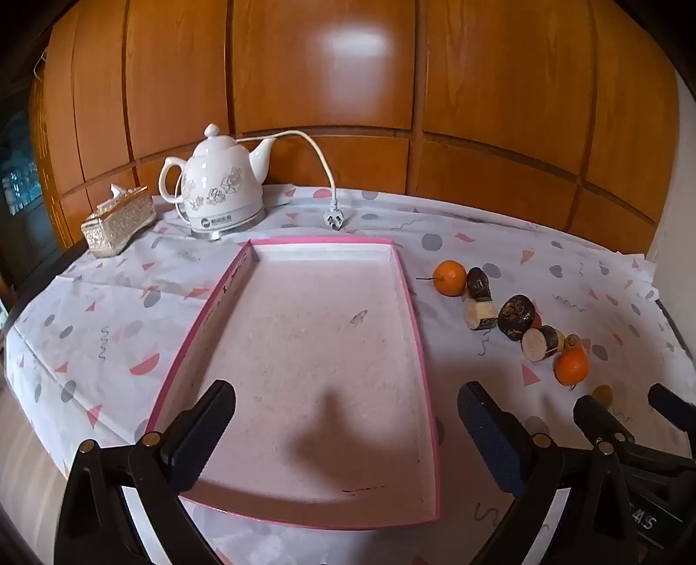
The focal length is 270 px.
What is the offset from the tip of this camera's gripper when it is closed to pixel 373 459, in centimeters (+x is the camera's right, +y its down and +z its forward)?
(1.8, 6.7, 2.3)

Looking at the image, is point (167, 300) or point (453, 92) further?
point (453, 92)

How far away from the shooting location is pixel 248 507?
122 millimetres

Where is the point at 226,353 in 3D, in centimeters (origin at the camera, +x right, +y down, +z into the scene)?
(-10.6, 4.5, 21.9)

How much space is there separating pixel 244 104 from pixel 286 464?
0.60 meters

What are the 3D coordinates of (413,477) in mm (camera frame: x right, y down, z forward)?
(44, 112, 142)

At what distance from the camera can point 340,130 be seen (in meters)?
0.43

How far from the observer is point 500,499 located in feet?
0.40

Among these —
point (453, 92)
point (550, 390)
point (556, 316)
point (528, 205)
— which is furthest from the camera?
point (528, 205)

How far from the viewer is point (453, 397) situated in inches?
7.52

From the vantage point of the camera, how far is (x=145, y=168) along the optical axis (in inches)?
20.54

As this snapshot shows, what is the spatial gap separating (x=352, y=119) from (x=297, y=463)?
51.9 cm

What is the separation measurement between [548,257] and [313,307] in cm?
38.4

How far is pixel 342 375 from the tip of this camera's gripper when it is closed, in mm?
78

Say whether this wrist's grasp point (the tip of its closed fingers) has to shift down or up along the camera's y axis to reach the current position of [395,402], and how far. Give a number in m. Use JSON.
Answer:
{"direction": "down", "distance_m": 0.039}

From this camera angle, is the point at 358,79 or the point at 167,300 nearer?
the point at 167,300

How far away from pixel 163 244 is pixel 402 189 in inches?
18.42

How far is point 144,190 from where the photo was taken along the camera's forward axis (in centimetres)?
44.2

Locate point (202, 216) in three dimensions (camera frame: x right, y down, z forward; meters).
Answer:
(-0.240, -0.144, 0.385)

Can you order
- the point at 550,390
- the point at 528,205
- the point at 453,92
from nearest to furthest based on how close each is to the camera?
the point at 550,390 < the point at 453,92 < the point at 528,205

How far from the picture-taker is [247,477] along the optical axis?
5.46 inches

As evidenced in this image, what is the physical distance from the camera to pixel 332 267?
1.062 ft

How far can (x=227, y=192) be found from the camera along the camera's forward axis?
0.37 meters

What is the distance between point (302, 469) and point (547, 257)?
0.45 m

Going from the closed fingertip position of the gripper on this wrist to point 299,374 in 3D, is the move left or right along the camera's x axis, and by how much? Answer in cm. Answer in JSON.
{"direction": "left", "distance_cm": 3.7}

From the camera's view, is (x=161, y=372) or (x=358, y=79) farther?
(x=358, y=79)

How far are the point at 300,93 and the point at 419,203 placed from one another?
0.32m
